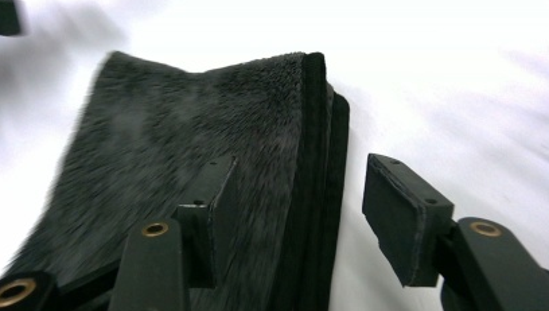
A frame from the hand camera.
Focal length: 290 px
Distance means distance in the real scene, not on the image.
point (252,32) to point (8,73) dist: 21.1 centimetres.
point (152,212) distance from lens: 15.0 centimetres.
depth of point (8,73): 24.6 centimetres.
point (252,32)/point (67,45) farther from lens: Point (67,45).
point (374,82) depth from viewpoint: 16.9 centimetres.
front-most of point (272,15), point (459,275): Point (459,275).
range point (152,212) to point (67,45): 19.8 centimetres.
